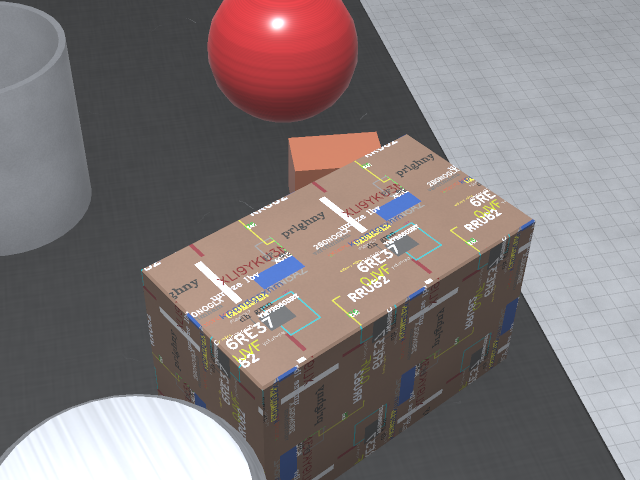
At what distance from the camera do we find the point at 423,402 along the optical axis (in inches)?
15.71

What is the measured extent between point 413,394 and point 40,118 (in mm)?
199

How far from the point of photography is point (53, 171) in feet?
1.51

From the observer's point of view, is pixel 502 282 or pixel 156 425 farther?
pixel 502 282

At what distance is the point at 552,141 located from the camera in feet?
6.14

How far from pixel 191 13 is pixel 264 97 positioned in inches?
5.97

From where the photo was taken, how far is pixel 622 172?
1.81m

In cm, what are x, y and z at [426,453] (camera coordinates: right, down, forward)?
(4.1, 8.3, 39.4)

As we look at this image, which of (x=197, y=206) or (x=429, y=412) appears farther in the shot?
(x=197, y=206)

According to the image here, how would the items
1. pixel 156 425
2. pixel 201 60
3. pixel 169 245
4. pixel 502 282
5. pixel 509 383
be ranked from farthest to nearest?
pixel 201 60 → pixel 169 245 → pixel 509 383 → pixel 502 282 → pixel 156 425

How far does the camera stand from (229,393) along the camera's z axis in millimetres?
339

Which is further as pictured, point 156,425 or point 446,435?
point 446,435

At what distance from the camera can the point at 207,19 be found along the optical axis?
2.082 ft

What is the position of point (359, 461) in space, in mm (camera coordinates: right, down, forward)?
(15, 85, 389)

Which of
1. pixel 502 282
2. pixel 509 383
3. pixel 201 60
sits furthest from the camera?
pixel 201 60

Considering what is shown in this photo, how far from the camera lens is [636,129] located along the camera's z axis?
74.95 inches

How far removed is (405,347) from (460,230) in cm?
4.8

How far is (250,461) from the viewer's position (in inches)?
10.21

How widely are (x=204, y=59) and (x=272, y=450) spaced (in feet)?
1.05

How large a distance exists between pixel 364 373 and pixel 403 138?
0.11 m

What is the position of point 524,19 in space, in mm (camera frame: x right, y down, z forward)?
(443, -477, 2198)

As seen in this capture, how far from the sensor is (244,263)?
0.36 metres

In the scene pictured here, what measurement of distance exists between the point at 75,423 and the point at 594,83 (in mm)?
1889
